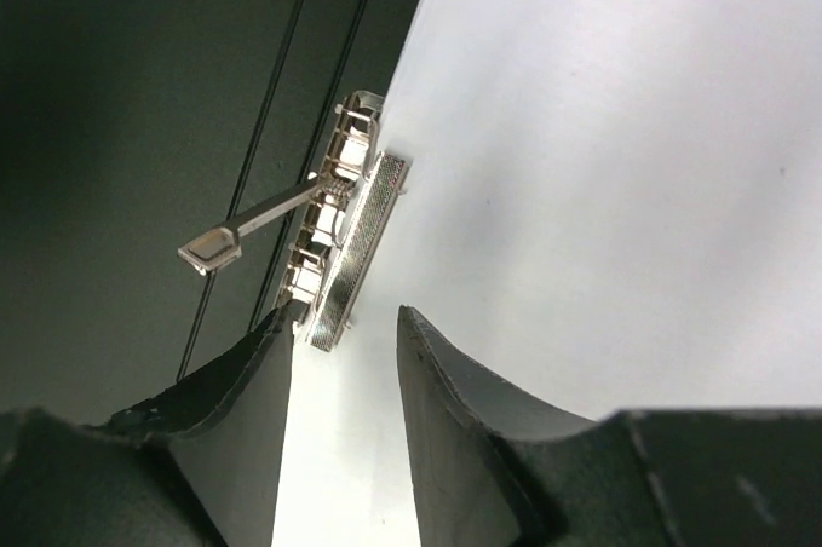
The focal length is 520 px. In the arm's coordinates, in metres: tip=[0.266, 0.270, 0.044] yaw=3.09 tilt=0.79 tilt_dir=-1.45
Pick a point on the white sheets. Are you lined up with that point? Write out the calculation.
White sheets: pixel (626, 184)
Going straight down, the gripper lands at: (363, 296)
Error right in the image: about 0.084 m
Error up in the image: about 0.038 m
Image right, in the arm's axes = (cos(yaw), sin(yaw)) = (cos(3.09), sin(3.09)) = (-0.999, 0.052)
Image up, in the arm's axes = (-sin(yaw), cos(yaw)) = (-0.052, -0.999)
Move = error right * image right + error up * image up = 0.084 * (-0.999, 0.052) + 0.038 * (-0.052, -0.999) = (-0.086, -0.034) m
Target = tip + move = (0.266, 0.270) + (-0.086, -0.034) = (0.180, 0.236) m
Distance to move = sqrt((-0.086)^2 + (-0.034)^2) = 0.092 m
Lined up (within 0.02 m)? 0.092 >= 0.02, so no
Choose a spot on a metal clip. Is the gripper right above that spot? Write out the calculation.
Metal clip: pixel (344, 239)
Going straight down, the gripper lands at: (363, 296)
Error right in the image: about -0.006 m
Error up in the image: about 0.021 m
Image right, in the arm's axes = (cos(yaw), sin(yaw)) = (cos(3.09), sin(3.09)) = (-0.999, 0.052)
Image up, in the arm's axes = (-sin(yaw), cos(yaw)) = (-0.052, -0.999)
Move = error right * image right + error up * image up = -0.006 * (-0.999, 0.052) + 0.021 * (-0.052, -0.999) = (0.005, -0.021) m
Target = tip + move = (0.266, 0.270) + (0.005, -0.021) = (0.271, 0.249) m
Distance to move = sqrt(0.005^2 + (-0.021)^2) = 0.022 m
Lined up (within 0.02 m)? 0.022 >= 0.02, so no
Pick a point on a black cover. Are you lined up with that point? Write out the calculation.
Black cover: pixel (57, 148)
Going straight down, the gripper lands at: (363, 296)
Error right in the image: about -0.116 m
Error up in the image: about 0.054 m
Image right, in the arm's axes = (cos(yaw), sin(yaw)) = (cos(3.09), sin(3.09)) = (-0.999, 0.052)
Image up, in the arm's axes = (-sin(yaw), cos(yaw)) = (-0.052, -0.999)
Move = error right * image right + error up * image up = -0.116 * (-0.999, 0.052) + 0.054 * (-0.052, -0.999) = (0.113, -0.060) m
Target = tip + move = (0.266, 0.270) + (0.113, -0.060) = (0.379, 0.210) m
Distance to move = sqrt(0.113^2 + (-0.060)^2) = 0.128 m
Lined up (within 0.02 m)? 0.128 >= 0.02, so no
